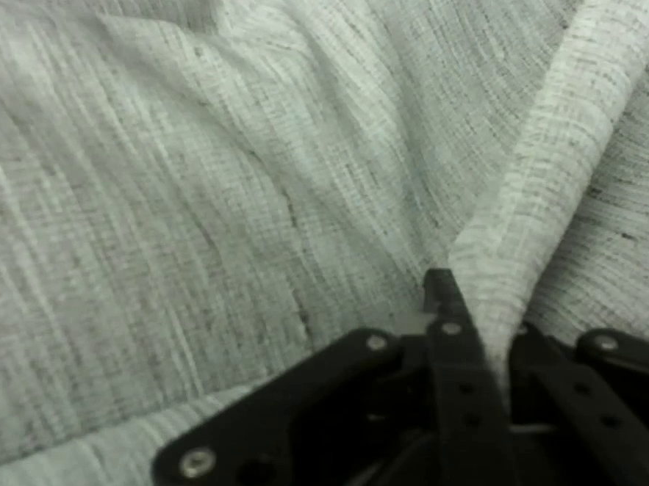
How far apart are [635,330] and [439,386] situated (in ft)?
0.242

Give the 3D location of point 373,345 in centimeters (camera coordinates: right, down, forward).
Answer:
(1.1, 2.3, 11.9)

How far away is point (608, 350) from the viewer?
0.114 m

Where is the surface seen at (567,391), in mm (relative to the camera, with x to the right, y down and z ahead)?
(43, 27, 95)

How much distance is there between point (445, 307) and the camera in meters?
0.138

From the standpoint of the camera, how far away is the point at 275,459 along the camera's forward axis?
8.9 cm

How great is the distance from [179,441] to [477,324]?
0.074 meters

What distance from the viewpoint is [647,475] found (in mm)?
73

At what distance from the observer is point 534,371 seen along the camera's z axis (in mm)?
103

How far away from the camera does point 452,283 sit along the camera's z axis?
0.153 meters

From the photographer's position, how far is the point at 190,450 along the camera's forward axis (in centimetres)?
9.0

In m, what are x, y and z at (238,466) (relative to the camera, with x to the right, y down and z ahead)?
(-0.014, 0.036, 0.087)

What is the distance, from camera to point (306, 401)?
10.1cm

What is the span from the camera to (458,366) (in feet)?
0.342
